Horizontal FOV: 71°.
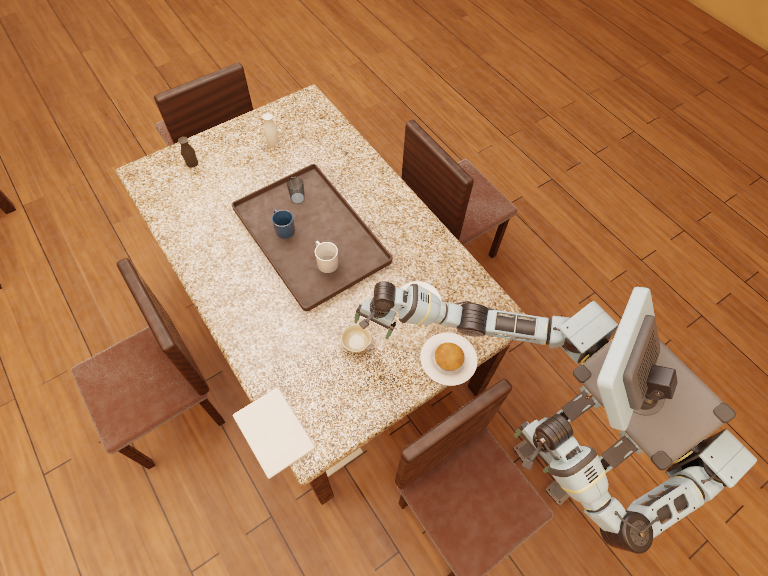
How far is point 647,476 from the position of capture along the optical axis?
2553mm

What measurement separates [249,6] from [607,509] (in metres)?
4.415

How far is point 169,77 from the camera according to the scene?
3871 mm

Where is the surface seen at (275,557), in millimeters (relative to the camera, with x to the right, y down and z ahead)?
(-473, 1175, 2342)

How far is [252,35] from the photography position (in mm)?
4132

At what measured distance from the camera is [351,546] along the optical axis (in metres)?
2.371

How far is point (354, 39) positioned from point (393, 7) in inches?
20.43

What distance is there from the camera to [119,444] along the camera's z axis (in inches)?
83.94

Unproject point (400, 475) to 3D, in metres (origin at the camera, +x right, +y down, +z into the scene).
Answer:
(0.058, 0.656, 1.878)

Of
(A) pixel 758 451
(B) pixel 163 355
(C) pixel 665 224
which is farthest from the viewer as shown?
(C) pixel 665 224

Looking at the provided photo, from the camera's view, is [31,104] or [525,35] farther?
[525,35]

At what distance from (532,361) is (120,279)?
231.5 cm

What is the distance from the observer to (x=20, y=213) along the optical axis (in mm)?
3234

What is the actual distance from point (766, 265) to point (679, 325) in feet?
2.460

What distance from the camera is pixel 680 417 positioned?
144.1cm

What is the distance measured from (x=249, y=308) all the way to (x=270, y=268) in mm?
193

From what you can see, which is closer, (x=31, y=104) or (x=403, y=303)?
(x=403, y=303)

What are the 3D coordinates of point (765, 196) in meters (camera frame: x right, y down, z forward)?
(2.447, -0.587, 3.445)

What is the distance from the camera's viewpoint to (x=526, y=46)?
163.26 inches

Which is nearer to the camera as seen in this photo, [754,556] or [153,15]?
[754,556]

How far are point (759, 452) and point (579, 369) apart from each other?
174.8cm

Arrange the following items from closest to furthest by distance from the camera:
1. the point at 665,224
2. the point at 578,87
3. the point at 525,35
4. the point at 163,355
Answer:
1. the point at 163,355
2. the point at 665,224
3. the point at 578,87
4. the point at 525,35

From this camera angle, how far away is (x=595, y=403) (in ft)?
6.698
